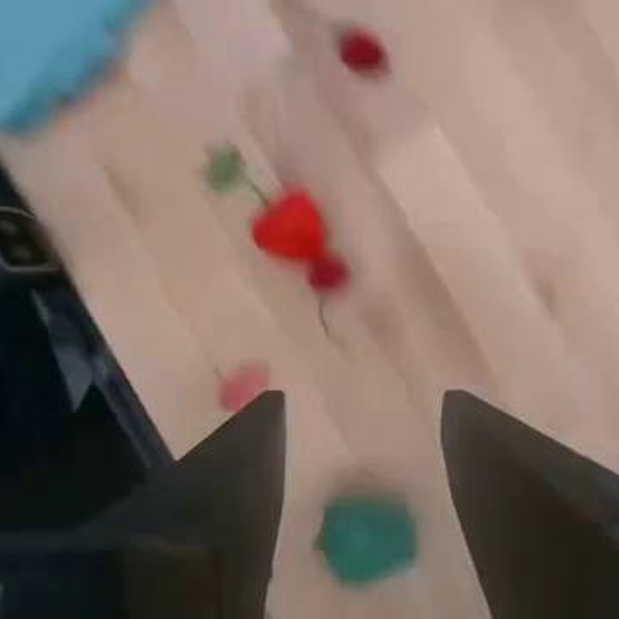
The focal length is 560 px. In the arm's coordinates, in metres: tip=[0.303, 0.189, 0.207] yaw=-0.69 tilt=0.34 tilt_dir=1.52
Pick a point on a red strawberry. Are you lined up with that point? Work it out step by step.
Red strawberry: at (291, 231)
Spot straight below the gripper: (417, 313)
Gap right in the picture ≈ -0.067 m
Gap up in the picture ≈ 0.046 m
Picture right, in the arm's axes = (cos(yaw), sin(yaw)) = (cos(-0.69), sin(-0.69)) = (0.771, -0.637)
Picture up, in the arm's axes = (-sin(yaw), cos(yaw)) = (0.637, 0.771)
Move = gap right · picture right + gap up · picture up = -0.067 · (0.771, -0.637) + 0.046 · (0.637, 0.771) = (-0.022, 0.078) m
New position = tip + move = (0.303, 0.189) + (-0.022, 0.078) = (0.281, 0.267) m
Distance to move = √((-0.022)² + 0.078²) = 0.081 m
Lined up (within 0.02 m)? 0.081 ≥ 0.02, so no
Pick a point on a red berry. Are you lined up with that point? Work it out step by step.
Red berry: at (363, 54)
Spot straight below the gripper: (417, 313)
Gap right in the picture ≈ -0.033 m
Gap up in the picture ≈ 0.147 m
Picture right, in the arm's axes = (cos(yaw), sin(yaw)) = (cos(-0.69), sin(-0.69)) = (0.771, -0.637)
Picture up, in the arm's axes = (-sin(yaw), cos(yaw)) = (0.637, 0.771)
Move = gap right · picture right + gap up · picture up = -0.033 · (0.771, -0.637) + 0.147 · (0.637, 0.771) = (0.068, 0.134) m
New position = tip + move = (0.303, 0.189) + (0.068, 0.134) = (0.371, 0.323) m
Distance to move = √(0.068² + 0.134²) = 0.150 m
Lined up (within 0.02 m)? 0.150 ≥ 0.02, so no
